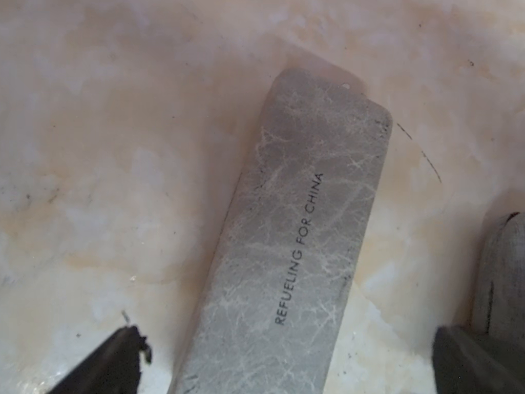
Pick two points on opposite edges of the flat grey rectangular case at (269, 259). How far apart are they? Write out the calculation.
True size ≈ 6.5 cm
Endpoints: (218, 243), (350, 286)
Size in the image = √((350 − 218)² + (286 − 243)²) = 139 px
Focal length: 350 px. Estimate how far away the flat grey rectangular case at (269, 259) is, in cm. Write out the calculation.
Distance = focal length × true size ÷ size in the image = 350 × 6.5 ÷ 139 = 16.4 cm
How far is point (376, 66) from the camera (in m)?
0.218
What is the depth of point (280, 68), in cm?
20.0
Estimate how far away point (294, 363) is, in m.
0.153
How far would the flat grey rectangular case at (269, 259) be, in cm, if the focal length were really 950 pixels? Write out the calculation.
Distance = focal length × true size ÷ size in the image = 950 × 6.5 ÷ 139 = 44.4 cm
